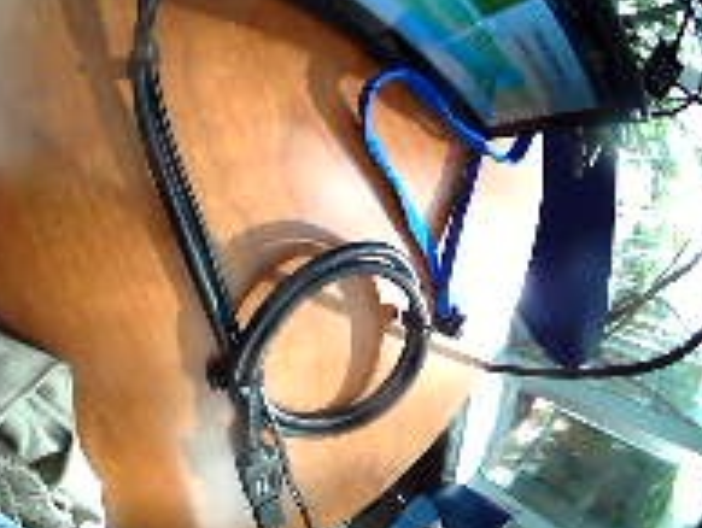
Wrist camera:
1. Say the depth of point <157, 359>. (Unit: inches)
Point <157, 359> sits about 4.0 inches away.
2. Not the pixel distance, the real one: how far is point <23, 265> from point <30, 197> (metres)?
Roughly 0.028 metres.
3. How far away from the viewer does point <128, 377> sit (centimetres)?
Roughly 9.3 centimetres.
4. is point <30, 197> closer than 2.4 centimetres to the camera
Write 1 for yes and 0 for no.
0
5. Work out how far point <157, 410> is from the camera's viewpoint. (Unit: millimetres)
Close to 103 millimetres.
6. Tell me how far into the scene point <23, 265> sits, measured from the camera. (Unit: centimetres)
It's roughly 5.8 centimetres from the lens.
